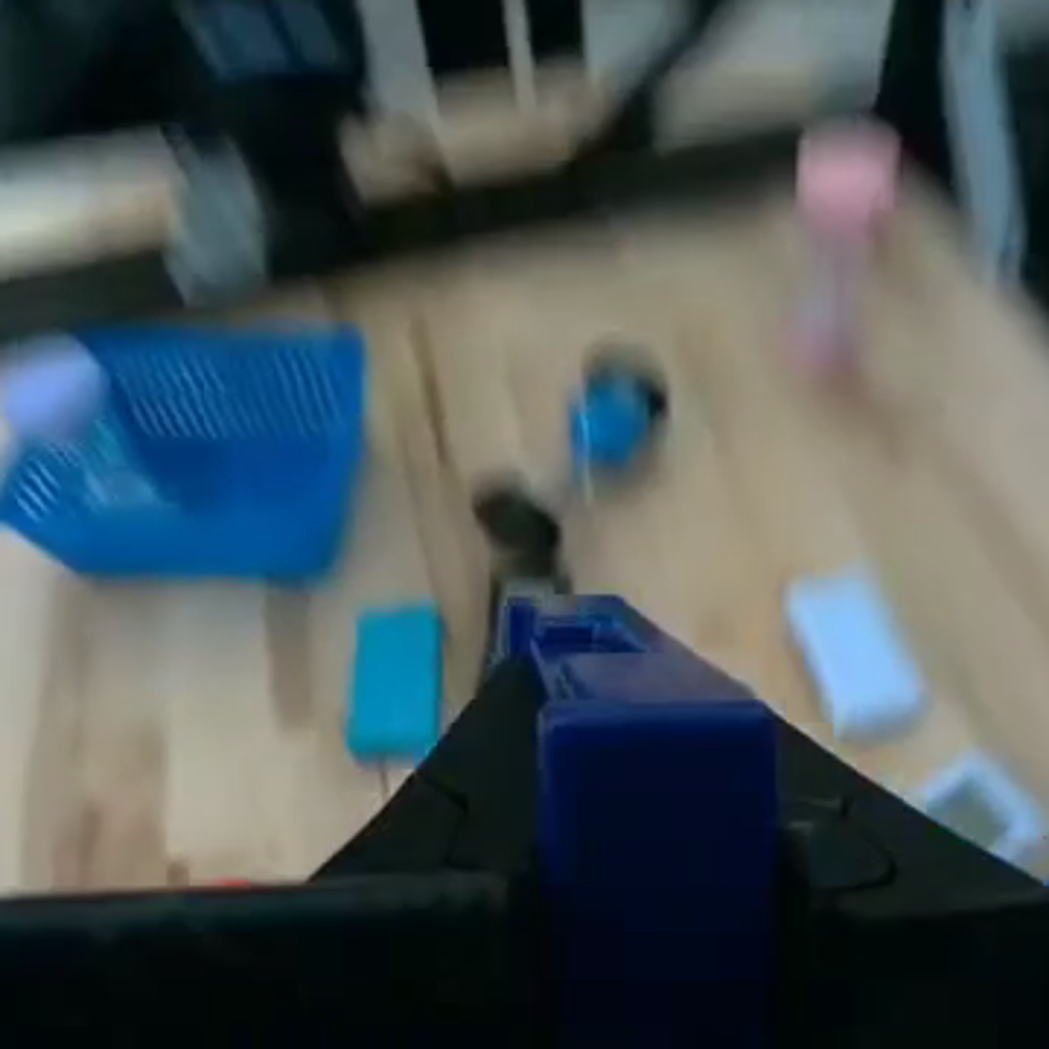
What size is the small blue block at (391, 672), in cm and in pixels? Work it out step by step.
Real size: about 6.4 cm
Edges: (391, 607), (391, 759)
Apparent size = 759 - 607 = 152 px
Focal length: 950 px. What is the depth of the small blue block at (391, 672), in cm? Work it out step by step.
Depth = focal length * real size / apparent size = 950 * 6.4 / 152 = 40.0 cm
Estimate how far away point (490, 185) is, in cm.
58.8
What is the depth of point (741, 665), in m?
0.388
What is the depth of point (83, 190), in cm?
63.2
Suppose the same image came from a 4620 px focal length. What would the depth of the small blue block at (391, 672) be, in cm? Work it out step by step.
Depth = focal length * real size / apparent size = 4620 * 6.4 / 152 = 194.5 cm
